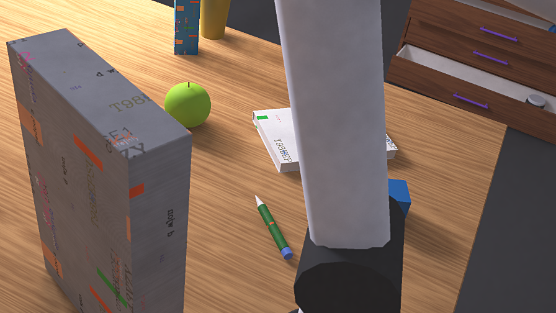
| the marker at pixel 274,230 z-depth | 0.785 metres |
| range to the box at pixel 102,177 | 0.462 metres |
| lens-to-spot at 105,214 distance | 0.487 metres |
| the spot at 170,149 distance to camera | 0.440 metres |
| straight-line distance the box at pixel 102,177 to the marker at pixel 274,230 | 0.359 metres |
